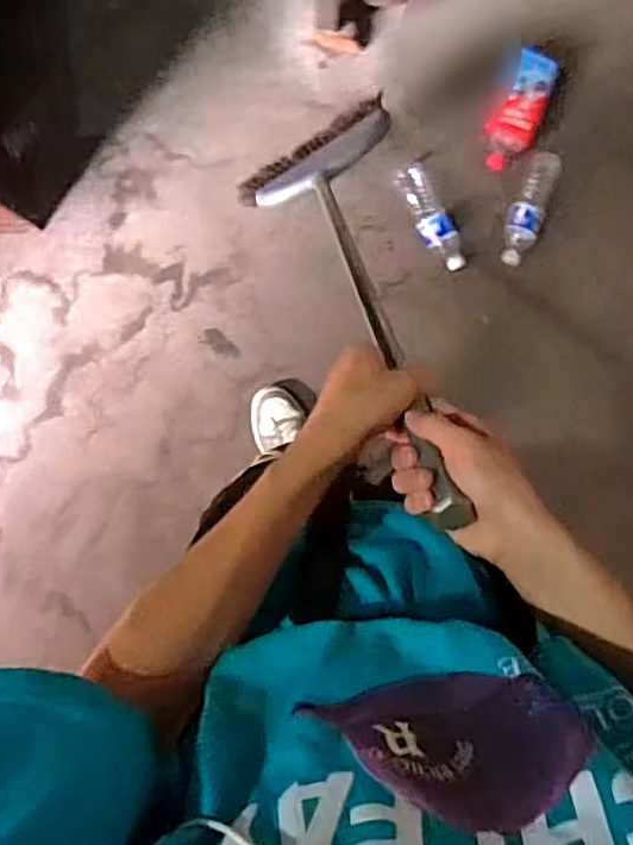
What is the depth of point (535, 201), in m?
1.35
